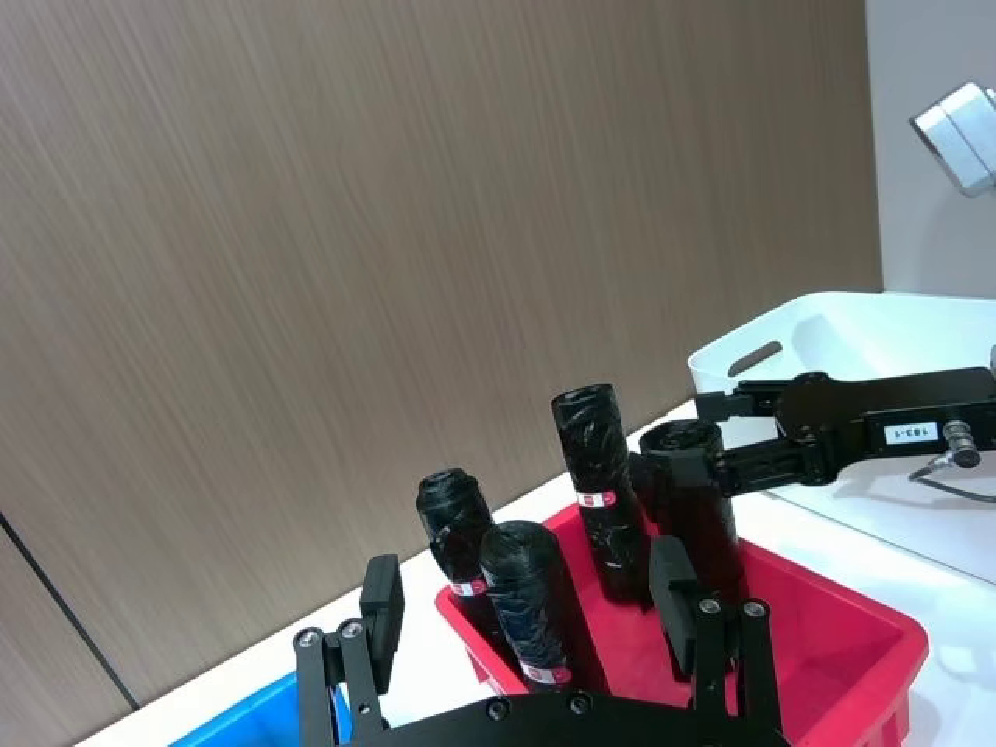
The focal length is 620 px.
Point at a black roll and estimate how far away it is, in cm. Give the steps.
Position in the image: (531, 587)
Endpoints: (503, 626), (577, 599)
Span in the image = √((577 - 503)² + (626 - 599)²) = 79 px
True span ≈ 4.0 cm
Distance = focal length · true span / span in the image = 620 · 4.0 / 79 = 31.4 cm
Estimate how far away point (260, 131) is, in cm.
47.9
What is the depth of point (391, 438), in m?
0.57
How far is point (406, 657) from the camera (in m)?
0.48
